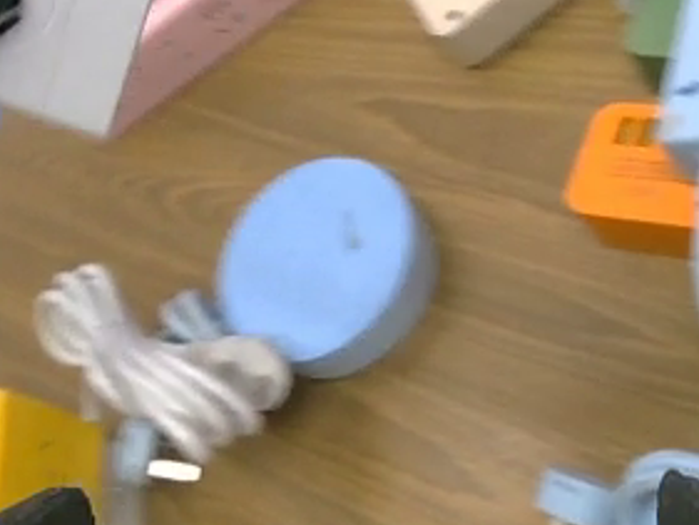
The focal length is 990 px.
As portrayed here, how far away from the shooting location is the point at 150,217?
59.8 centimetres

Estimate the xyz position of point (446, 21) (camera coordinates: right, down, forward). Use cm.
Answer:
(4.5, -11.0, 46.7)

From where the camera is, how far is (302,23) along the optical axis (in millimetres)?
586

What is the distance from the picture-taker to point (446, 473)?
0.399m

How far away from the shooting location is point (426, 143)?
48.7cm

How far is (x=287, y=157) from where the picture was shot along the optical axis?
0.544 m

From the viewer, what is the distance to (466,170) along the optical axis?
0.463 m

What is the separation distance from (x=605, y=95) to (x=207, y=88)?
27.1cm

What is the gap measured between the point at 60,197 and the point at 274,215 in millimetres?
248

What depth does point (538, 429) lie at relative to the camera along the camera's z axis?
0.384 m

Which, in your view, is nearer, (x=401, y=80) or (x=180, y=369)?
(x=180, y=369)

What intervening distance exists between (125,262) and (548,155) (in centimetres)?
27.3

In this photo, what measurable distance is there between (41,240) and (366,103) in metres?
0.260

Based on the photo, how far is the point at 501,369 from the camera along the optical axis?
1.330 ft

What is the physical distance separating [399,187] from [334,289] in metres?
0.053

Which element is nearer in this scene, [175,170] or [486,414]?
[486,414]

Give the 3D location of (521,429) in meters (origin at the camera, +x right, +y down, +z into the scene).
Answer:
(0.069, 0.067, 0.388)

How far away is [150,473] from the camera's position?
48.2 cm

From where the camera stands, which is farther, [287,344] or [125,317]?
[125,317]

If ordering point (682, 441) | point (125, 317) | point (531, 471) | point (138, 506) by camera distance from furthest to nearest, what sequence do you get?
point (138, 506) > point (125, 317) > point (531, 471) > point (682, 441)

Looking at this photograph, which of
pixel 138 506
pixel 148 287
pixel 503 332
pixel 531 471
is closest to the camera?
pixel 531 471

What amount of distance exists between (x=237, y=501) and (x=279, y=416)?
4.5cm

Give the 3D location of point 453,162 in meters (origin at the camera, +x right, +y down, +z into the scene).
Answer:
(0.050, -0.046, 0.471)
